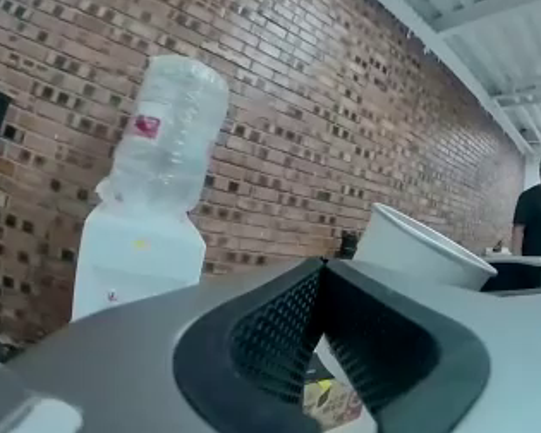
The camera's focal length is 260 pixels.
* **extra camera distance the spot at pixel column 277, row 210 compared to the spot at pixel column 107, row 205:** 2 ft
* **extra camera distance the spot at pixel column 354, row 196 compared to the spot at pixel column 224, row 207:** 1 ft
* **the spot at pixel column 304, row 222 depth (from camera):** 4 ft
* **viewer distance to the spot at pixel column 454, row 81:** 6 ft
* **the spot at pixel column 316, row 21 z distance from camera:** 4 ft
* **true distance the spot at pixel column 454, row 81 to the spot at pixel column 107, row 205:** 9 ft
